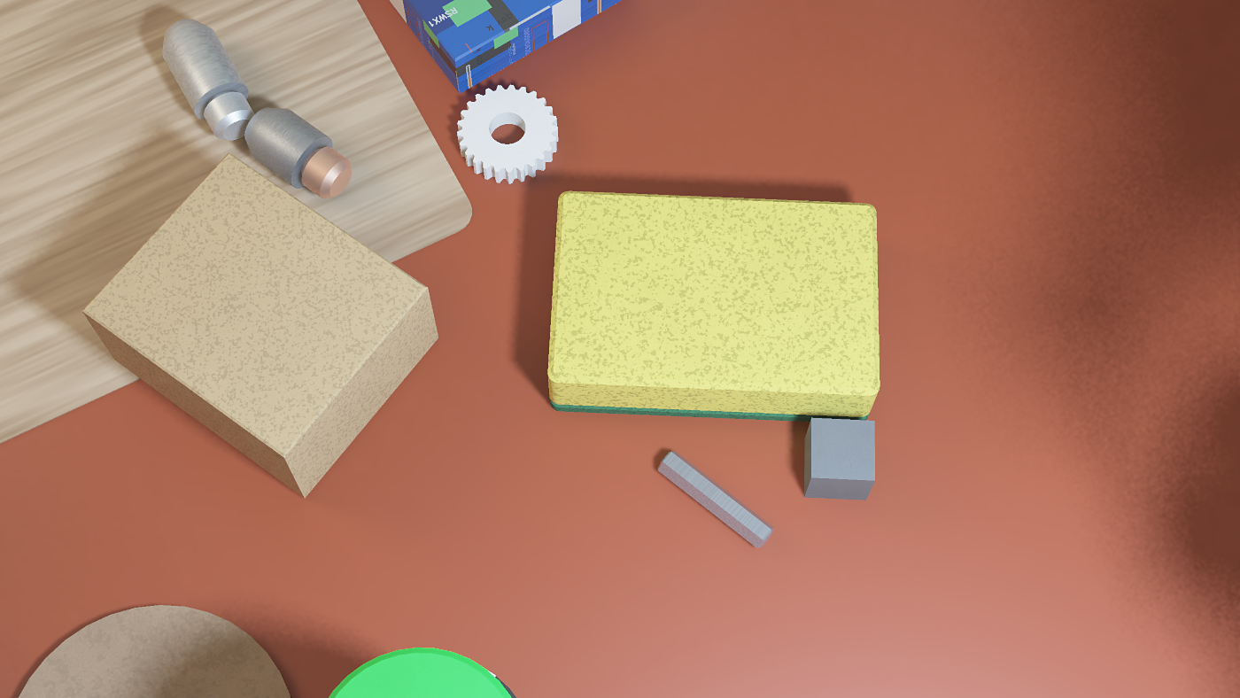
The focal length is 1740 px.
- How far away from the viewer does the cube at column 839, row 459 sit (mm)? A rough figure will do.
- About 595mm.
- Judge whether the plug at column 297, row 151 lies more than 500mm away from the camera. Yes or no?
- Yes.
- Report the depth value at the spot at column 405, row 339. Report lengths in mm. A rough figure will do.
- About 603mm.
